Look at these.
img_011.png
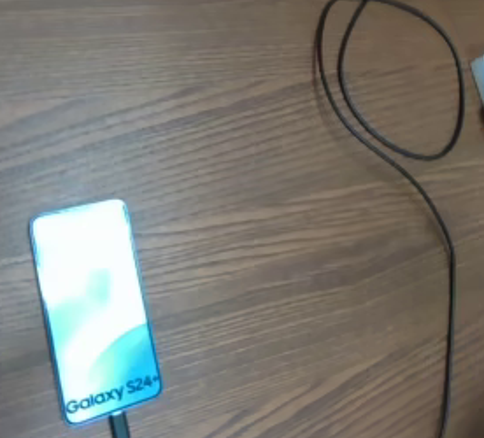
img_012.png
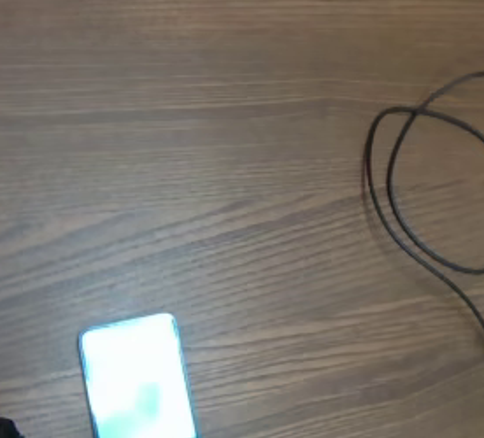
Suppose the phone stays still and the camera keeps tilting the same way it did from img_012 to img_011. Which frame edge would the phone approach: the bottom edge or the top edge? the top edge
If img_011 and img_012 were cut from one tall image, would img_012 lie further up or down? up
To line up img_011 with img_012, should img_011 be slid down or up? down
